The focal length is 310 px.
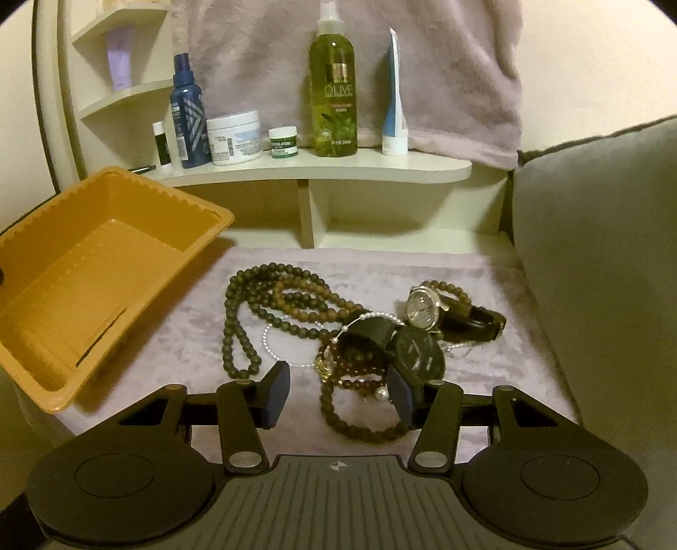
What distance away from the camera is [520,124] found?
28.6cm

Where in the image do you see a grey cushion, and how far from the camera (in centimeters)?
[601,262], 15.8 centimeters

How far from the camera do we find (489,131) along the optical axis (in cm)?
30.1

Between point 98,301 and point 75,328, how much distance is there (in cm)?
4.1

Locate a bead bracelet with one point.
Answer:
(364,423)

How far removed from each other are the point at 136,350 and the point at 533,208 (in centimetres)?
39.6

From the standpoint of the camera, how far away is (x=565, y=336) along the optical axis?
0.194 metres

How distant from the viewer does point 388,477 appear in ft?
0.167

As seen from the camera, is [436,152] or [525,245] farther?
[436,152]

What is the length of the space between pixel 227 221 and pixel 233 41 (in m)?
0.240

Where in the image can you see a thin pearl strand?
(271, 339)

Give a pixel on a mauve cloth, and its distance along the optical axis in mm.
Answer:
(203, 339), 251 mm

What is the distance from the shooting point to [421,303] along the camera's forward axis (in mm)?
234

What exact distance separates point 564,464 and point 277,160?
36.1 centimetres

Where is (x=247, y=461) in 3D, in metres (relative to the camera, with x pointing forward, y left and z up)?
(0.055, 0.017, -0.034)

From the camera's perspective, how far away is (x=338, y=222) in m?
0.422

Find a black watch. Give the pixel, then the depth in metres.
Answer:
(417, 353), 0.203 metres

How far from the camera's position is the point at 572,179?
0.646ft

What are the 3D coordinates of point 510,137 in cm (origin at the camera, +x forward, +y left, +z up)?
(29.7, -20.6, 18.1)

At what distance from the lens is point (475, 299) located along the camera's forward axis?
0.273 meters

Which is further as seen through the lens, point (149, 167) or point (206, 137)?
point (149, 167)

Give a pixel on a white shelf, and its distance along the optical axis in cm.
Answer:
(322, 171), 29.8 cm

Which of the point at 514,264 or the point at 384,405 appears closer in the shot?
the point at 384,405
